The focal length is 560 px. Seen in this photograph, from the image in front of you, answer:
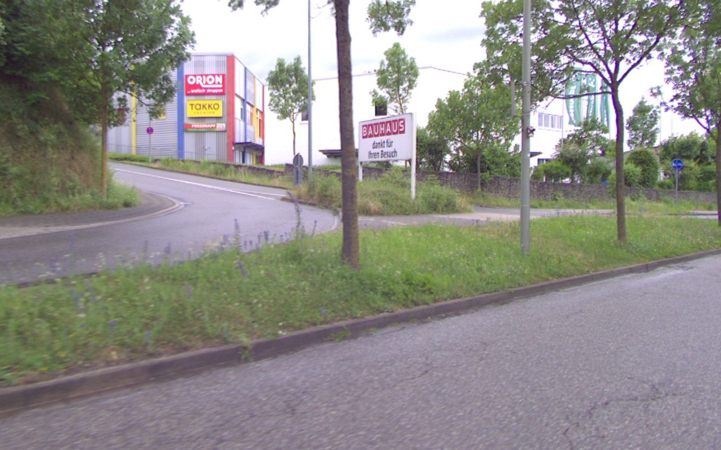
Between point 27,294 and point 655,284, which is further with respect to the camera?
point 27,294

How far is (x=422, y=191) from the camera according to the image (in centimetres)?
1928

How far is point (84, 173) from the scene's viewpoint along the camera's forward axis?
624 inches

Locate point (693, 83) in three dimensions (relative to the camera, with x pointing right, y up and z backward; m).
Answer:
(11.56, 4.82, -21.18)

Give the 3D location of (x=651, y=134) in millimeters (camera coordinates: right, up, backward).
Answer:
(23583, 7288, -49357)

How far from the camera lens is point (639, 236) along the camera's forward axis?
15.7m

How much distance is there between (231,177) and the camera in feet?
109

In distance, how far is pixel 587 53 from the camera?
53.4 ft

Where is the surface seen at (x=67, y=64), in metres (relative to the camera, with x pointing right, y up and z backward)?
(-7.67, 4.06, -13.70)

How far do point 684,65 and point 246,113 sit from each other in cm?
4195

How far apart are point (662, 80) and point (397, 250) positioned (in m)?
17.9

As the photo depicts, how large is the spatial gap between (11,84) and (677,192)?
4728cm

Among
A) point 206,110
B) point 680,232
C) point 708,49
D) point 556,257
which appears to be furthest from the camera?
point 206,110

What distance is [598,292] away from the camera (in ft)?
31.8

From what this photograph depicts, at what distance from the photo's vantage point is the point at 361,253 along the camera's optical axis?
346 inches

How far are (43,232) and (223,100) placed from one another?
138 feet

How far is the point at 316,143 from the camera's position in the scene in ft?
144

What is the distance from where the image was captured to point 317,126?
43.8m

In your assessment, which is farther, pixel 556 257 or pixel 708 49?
pixel 708 49

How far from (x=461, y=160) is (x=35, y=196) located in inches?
885

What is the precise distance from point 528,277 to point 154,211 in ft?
32.3

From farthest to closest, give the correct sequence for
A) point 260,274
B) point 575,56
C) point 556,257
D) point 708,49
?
point 708,49 > point 575,56 > point 556,257 > point 260,274

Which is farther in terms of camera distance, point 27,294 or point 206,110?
point 206,110
